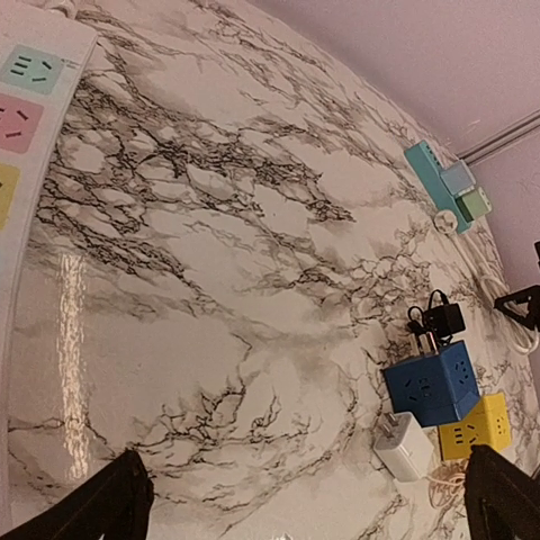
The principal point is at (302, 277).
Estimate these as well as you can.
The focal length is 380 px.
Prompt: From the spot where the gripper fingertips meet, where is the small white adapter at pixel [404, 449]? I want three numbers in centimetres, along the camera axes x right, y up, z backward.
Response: (7.5, -7.6, -16.6)

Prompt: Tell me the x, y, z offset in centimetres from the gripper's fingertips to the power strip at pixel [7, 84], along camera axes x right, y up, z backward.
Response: (-15.4, 15.2, -4.5)

